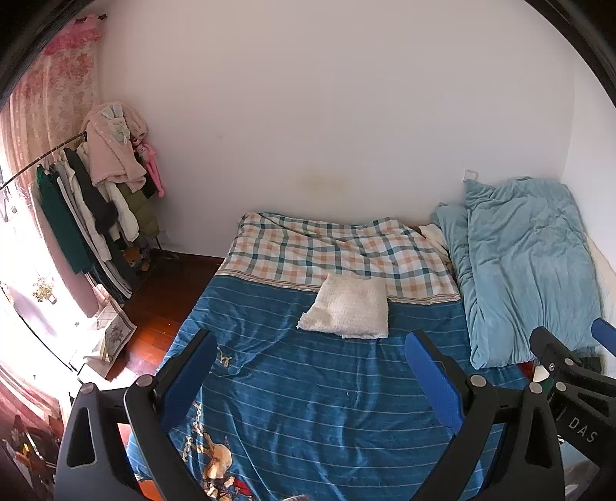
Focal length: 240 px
Determine the distance from the folded white fluffy garment at (349, 311) to the checked sheet at (339, 251). Reply in plain English.
Answer:
The 3D distance between the folded white fluffy garment and the checked sheet comes to 38.9 cm.
Which sits in front relative to the camera, the checked sheet or the blue striped bedspread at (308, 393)? Reply in plain English.
Answer:
Depth-wise, of the checked sheet and the blue striped bedspread, the nearer is the blue striped bedspread.
In the real world, how wide is the folded white fluffy garment? Reply in plain English.
Answer:
The breadth of the folded white fluffy garment is about 26.2 cm.
What's the z-distance of the folded white fluffy garment from the camera? Reply in plain English.
Answer:
The folded white fluffy garment is at a depth of 79.1 cm.
